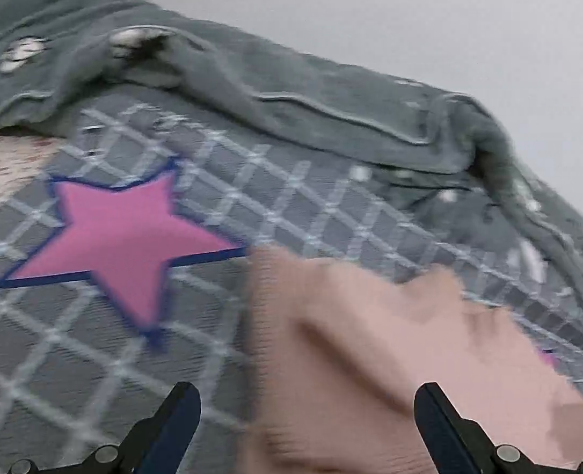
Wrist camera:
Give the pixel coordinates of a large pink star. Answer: 121,243
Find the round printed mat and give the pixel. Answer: Can't see any round printed mat
